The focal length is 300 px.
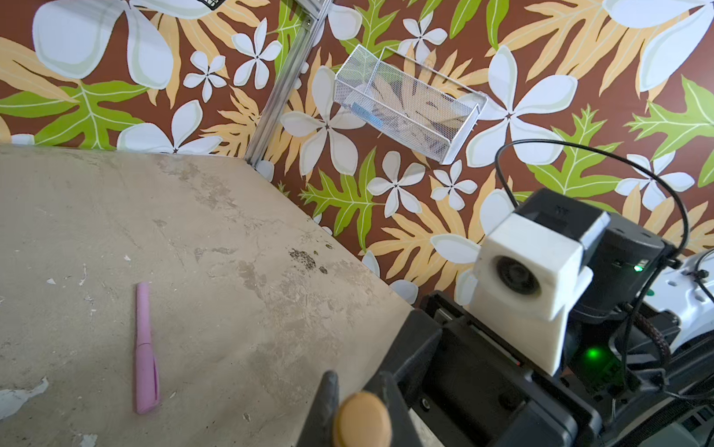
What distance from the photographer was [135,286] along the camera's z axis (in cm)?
32.8

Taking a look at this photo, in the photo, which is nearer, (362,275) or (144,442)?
(144,442)

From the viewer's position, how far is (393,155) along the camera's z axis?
703 millimetres

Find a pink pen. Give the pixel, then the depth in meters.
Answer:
(147, 351), 0.273 meters

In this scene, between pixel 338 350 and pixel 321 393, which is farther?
pixel 338 350

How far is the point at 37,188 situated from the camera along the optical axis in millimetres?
357

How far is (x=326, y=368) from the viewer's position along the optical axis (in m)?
0.391

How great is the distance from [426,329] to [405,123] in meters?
0.458

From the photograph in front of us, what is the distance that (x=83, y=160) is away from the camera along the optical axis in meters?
0.439

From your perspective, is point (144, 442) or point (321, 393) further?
point (144, 442)

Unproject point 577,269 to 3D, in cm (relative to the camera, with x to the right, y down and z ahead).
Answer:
(8.6, 1.7, 11.6)

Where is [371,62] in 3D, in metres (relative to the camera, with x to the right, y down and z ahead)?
(0.031, -0.337, 0.665)

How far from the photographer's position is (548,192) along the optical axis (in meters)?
0.136

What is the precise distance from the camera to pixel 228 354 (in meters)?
0.328

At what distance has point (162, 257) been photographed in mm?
381

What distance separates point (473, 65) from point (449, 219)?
30.2 cm

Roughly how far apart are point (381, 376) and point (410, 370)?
0.272 feet

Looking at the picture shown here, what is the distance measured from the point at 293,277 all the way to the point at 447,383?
1.196 ft
